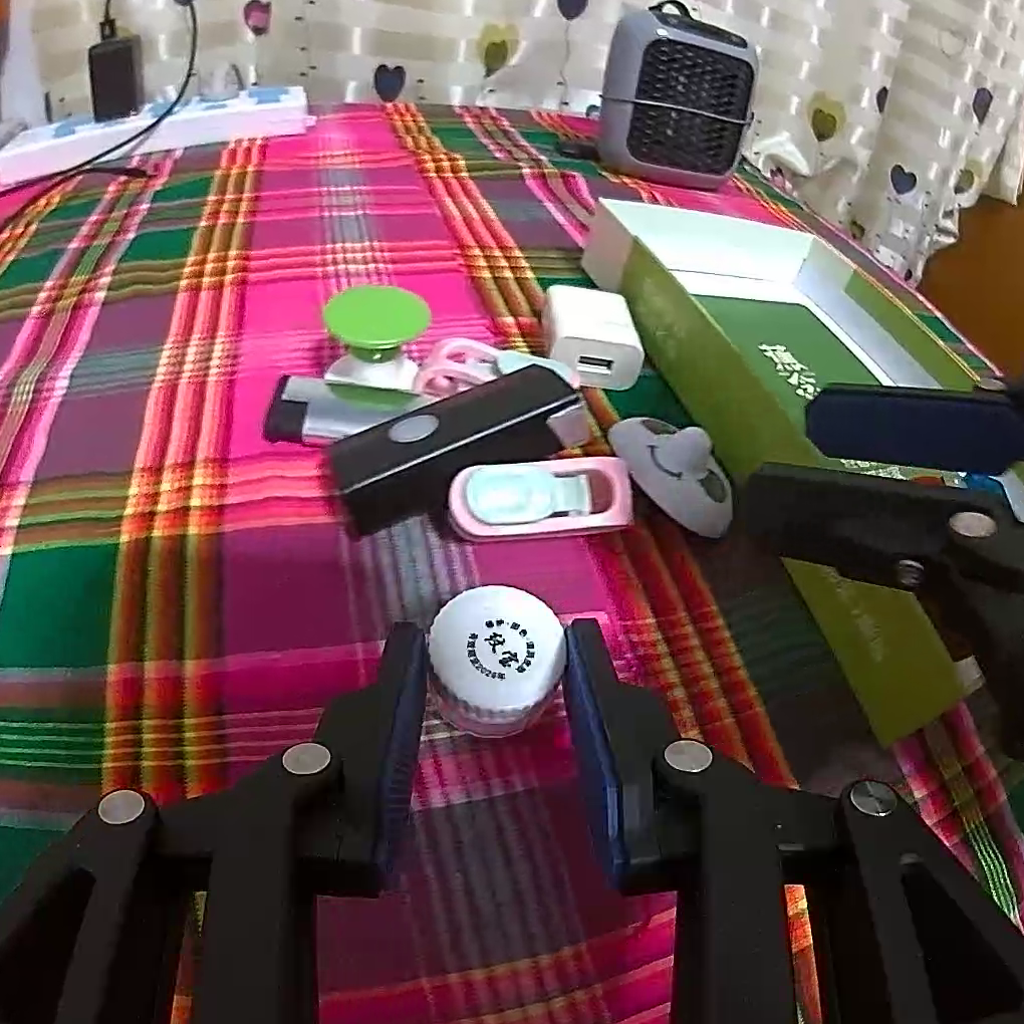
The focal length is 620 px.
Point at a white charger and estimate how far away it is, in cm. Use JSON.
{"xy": [587, 324], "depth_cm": 21.2}
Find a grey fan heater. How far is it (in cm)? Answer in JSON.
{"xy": [677, 89], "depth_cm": 35.8}
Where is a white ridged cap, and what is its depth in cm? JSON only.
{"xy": [498, 651], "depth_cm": 11.3}
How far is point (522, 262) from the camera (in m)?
0.28
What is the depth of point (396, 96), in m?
0.59
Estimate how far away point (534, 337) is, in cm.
23.7
